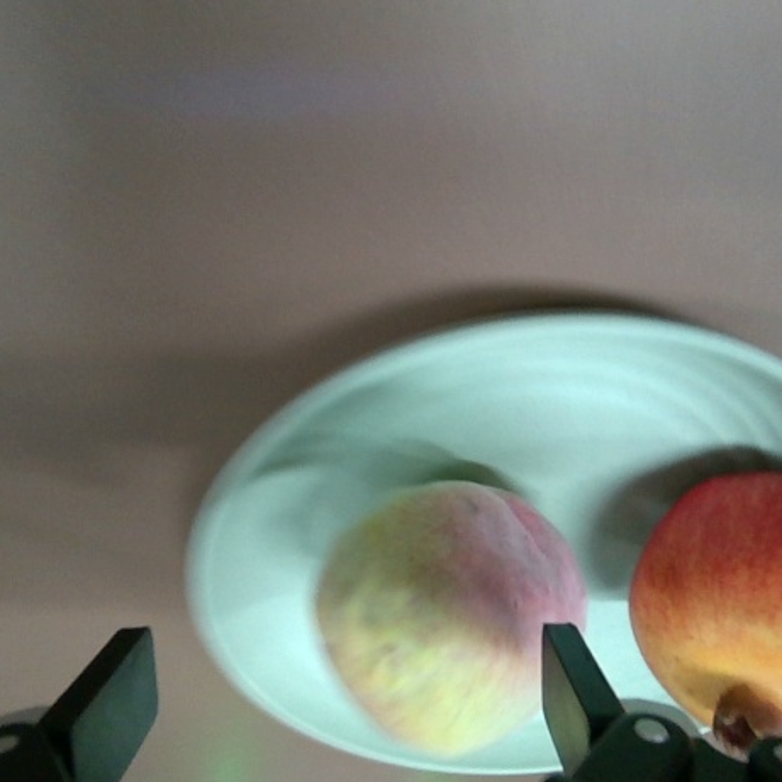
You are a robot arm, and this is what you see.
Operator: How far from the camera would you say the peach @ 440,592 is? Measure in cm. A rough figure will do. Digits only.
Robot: 17
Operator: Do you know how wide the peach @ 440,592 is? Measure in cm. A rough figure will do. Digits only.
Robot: 7
